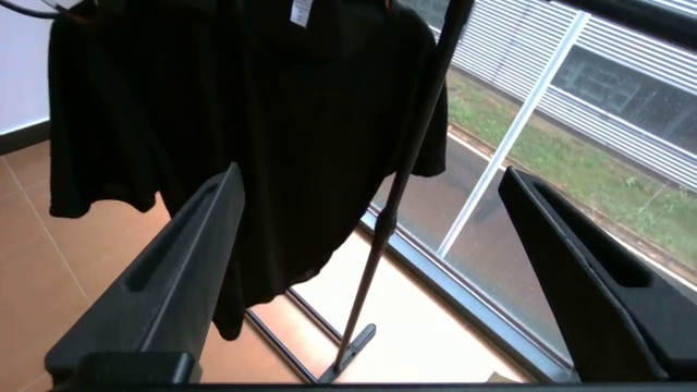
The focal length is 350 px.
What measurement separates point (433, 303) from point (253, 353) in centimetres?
66.0

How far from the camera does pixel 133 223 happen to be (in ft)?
4.50

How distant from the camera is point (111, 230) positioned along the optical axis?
4.402 ft

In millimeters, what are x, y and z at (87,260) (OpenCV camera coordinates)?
(-941, 221, 1253)

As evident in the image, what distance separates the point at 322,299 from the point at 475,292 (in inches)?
22.71

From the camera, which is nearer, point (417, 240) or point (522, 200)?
point (522, 200)

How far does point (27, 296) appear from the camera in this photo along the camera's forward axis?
1135mm

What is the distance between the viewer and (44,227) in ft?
4.28

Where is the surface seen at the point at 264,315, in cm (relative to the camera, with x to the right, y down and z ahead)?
(-29.0, 40.4, 122.2)

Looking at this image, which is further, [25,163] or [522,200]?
[25,163]

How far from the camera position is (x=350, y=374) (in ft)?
3.70

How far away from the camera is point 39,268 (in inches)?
47.23

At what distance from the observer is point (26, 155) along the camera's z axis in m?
1.52

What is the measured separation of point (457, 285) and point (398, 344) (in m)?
0.33

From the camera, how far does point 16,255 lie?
48.00 inches

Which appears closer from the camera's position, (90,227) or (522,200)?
(522,200)

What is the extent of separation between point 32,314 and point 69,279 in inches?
5.34

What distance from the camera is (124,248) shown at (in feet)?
4.26

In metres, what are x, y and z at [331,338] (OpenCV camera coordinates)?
(-0.053, 0.473, 1.195)

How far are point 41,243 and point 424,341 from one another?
1.43 m

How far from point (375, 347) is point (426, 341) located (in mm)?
183
